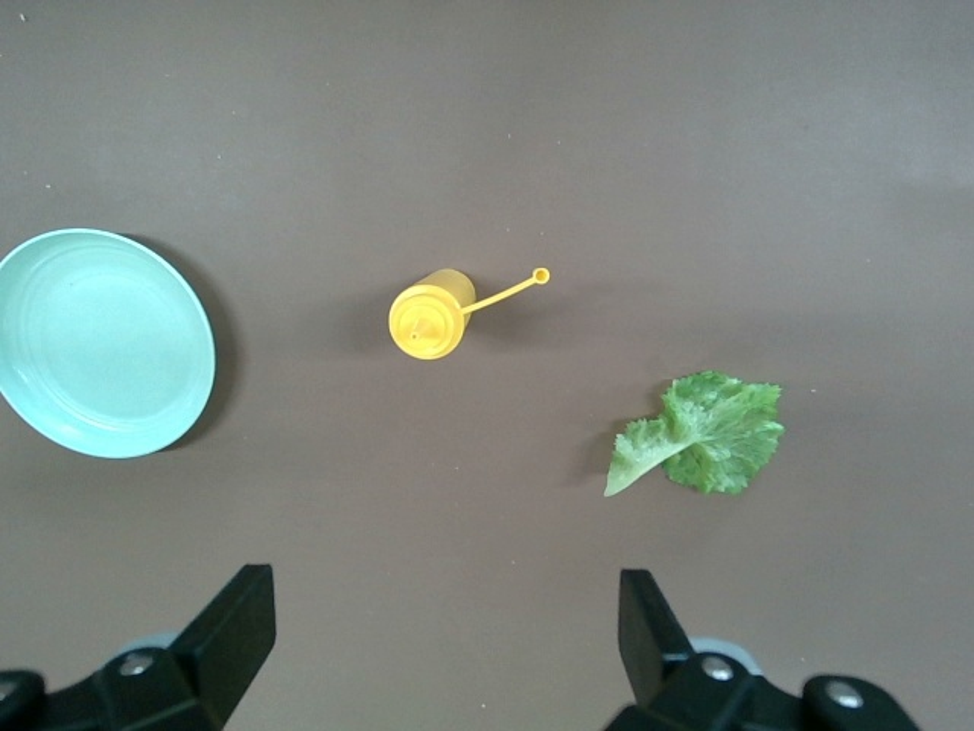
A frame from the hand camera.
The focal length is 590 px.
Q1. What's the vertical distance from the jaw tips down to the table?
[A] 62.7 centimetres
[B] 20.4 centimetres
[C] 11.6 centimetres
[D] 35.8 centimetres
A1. D

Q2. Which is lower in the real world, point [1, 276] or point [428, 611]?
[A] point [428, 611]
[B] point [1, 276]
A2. A

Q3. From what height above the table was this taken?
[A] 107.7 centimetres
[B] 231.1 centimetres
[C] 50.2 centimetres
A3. C

